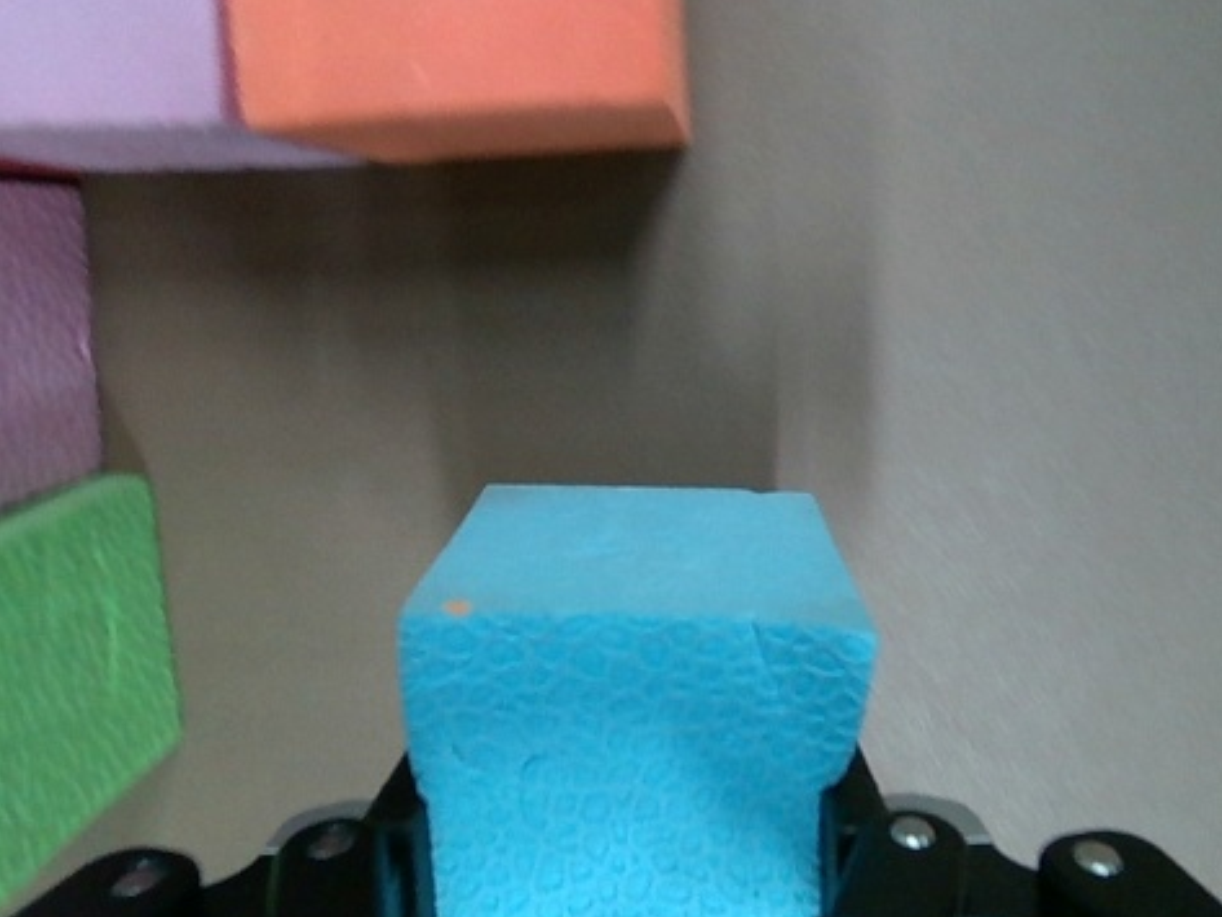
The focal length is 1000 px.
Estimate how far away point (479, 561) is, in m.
0.131
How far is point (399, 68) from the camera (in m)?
0.140
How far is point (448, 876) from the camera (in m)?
0.121
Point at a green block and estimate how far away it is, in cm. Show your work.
Pixel: (3, 693)
Edge pixels: (27, 504), (27, 884)
Apparent span = 884 - 504 = 380 px
Real span ≈ 6.4 cm
Depth = focal length × real span / apparent span = 1000 × 6.4 / 380 = 16.8 cm
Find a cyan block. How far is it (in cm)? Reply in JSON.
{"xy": [631, 719], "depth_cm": 11.8}
